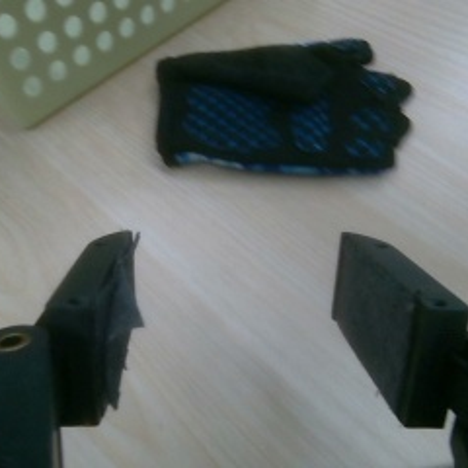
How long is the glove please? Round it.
About 12 centimetres
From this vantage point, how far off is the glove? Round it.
About 20 centimetres
